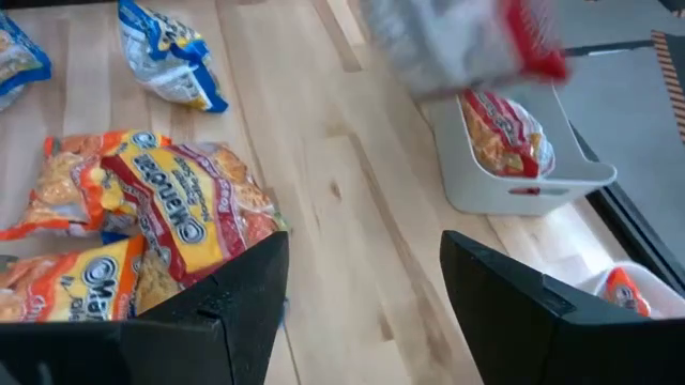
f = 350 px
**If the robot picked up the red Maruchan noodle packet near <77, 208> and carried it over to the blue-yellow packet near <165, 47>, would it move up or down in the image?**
Up

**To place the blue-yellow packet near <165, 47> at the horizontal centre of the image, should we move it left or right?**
Right

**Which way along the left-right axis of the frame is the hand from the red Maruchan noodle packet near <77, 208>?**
Right

